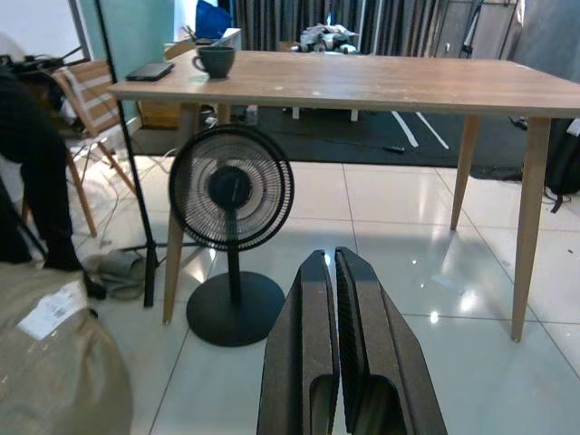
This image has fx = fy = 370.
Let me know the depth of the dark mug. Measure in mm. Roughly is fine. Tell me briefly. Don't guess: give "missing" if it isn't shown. 823 mm from the camera.
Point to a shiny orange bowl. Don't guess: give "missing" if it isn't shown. missing
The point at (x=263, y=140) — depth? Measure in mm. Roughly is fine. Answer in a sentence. It's about 883 mm away.
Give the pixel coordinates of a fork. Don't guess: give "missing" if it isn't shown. missing
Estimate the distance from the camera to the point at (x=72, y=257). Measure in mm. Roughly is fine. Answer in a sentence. That's 1129 mm.
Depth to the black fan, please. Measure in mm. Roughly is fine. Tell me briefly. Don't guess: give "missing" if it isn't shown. Somewhere near 881 mm.
